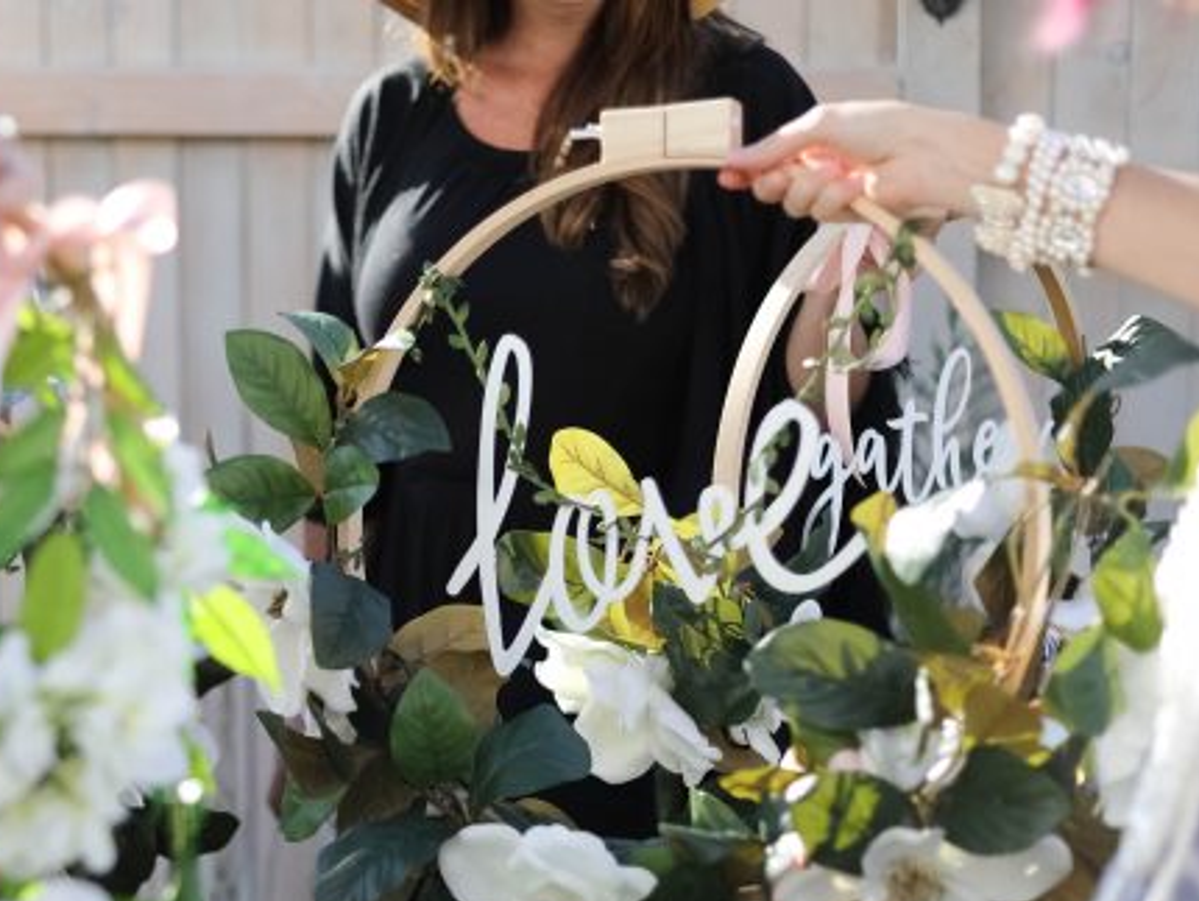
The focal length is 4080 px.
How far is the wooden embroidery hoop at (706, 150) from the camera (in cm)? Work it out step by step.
Opposite edges: (356, 400), (1037, 405)
True size ≈ 31.5 cm
Size in pixels = √((1037 - 356)² + (405 - 400)²) = 681 px
Distance from the camera = focal length · true size / size in pixels = 4080 · 31.5 / 681 = 188.7 cm
